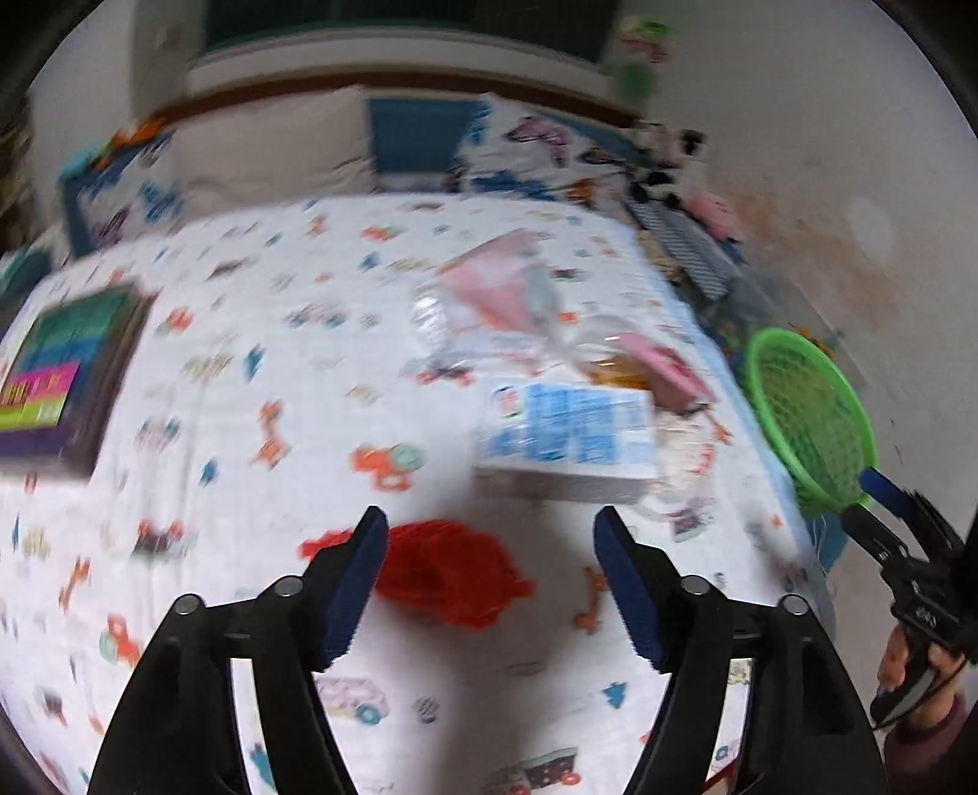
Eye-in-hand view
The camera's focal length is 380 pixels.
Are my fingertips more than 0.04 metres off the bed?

Yes.

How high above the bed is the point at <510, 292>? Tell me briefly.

Relative to the bed, the height of the point at <510, 292> is 0.045 metres.

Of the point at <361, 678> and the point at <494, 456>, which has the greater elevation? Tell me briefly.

Of the point at <361, 678> and the point at <494, 456>, the point at <494, 456> is higher.

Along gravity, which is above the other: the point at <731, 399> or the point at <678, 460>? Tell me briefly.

Of the point at <731, 399> and the point at <678, 460>, the point at <678, 460> is higher.

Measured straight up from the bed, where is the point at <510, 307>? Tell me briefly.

Relative to the bed, the height of the point at <510, 307> is 0.036 metres.

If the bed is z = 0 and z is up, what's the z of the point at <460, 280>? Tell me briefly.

The point at <460, 280> is 0.046 metres above the bed.

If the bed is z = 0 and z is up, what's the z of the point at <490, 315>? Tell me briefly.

Measured up from the bed, the point at <490, 315> is at 0.029 metres.

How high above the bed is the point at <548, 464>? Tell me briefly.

The point at <548, 464> is 0.047 metres above the bed.

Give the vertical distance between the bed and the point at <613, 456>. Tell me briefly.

Measured up from the bed, the point at <613, 456> is at 0.055 metres.

